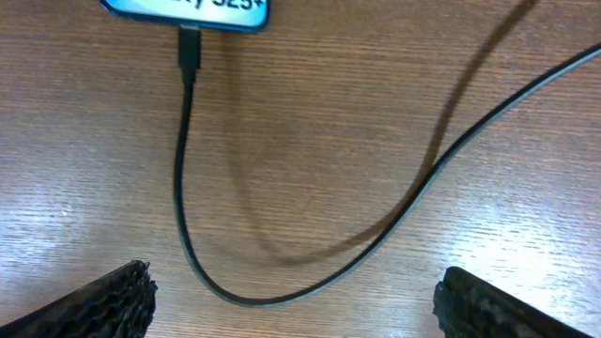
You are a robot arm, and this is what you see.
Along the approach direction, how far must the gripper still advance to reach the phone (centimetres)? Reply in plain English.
Close to 9.1 centimeters.
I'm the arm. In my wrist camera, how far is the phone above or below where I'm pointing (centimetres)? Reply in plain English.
You need 7.7 centimeters up.
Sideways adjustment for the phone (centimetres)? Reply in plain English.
Should be 2.8 centimeters left.
